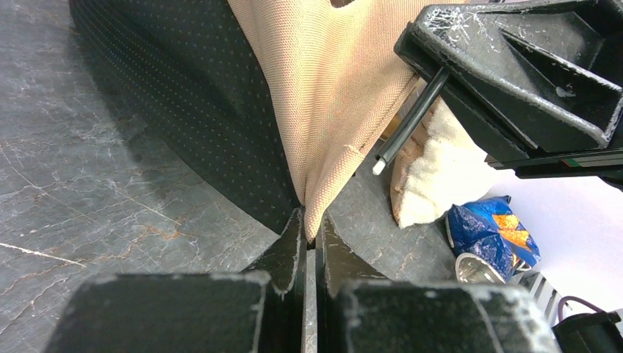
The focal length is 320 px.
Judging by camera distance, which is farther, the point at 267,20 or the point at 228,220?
the point at 228,220

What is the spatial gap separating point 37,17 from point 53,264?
351 millimetres

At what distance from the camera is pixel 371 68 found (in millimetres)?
131

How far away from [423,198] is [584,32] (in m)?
0.401

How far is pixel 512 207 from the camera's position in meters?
0.715

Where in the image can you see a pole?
[411,121]

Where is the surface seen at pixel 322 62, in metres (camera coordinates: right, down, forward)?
(0.003, -0.048, 0.132)

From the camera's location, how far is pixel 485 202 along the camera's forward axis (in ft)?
2.201

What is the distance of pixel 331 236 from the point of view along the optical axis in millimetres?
108

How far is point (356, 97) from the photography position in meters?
0.130

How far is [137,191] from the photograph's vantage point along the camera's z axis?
33.0 cm

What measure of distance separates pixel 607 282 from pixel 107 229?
849 mm

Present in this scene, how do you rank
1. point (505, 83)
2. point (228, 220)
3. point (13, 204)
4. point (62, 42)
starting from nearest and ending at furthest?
1. point (505, 83)
2. point (13, 204)
3. point (228, 220)
4. point (62, 42)

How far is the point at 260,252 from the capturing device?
1.185ft

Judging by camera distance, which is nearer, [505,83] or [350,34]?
[505,83]

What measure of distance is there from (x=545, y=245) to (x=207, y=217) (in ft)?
2.331

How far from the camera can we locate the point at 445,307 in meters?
0.032

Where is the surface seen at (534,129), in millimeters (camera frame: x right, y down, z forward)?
(85, -18, 123)
